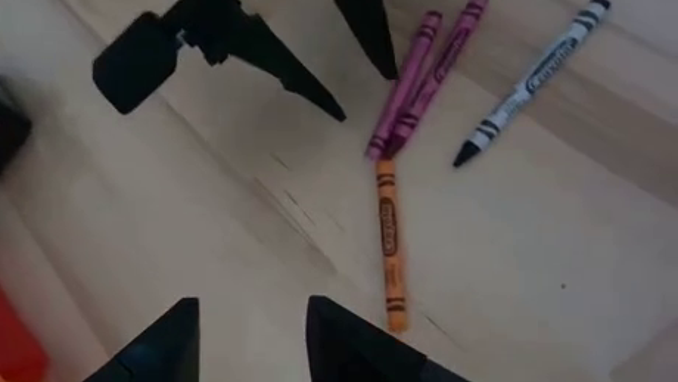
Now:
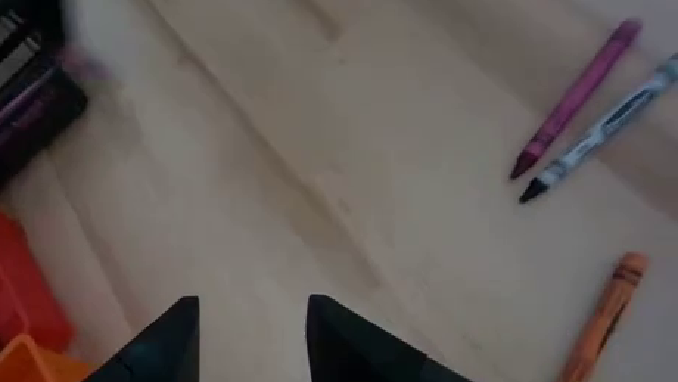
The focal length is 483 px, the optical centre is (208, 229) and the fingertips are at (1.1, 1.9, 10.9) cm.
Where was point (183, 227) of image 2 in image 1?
[145, 243]
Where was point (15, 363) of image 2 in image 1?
out of view
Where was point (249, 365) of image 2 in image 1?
[225, 371]
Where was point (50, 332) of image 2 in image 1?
[25, 365]
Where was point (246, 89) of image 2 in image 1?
[184, 92]
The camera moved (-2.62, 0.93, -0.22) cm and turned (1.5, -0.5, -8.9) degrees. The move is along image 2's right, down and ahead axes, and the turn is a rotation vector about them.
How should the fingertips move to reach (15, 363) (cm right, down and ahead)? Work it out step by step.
Same point in image 1: out of view, so can't triangulate
Depth by eye ~ 27.3 cm
Right of the camera = (x - centre x) * depth / focal length = (15 - 208) * 27.3 / 483 = -10.9 cm
Down from the camera = (y - centre y) * depth / focal length = (363 - 229) * 27.3 / 483 = 7.6 cm
Offset = (right, down, depth) - fingertips = (-10.9, 7.6, 27.3) - (1.1, 1.9, 10.9) = (-12.0, 5.7, 16.4) cm
Between the fingers? no
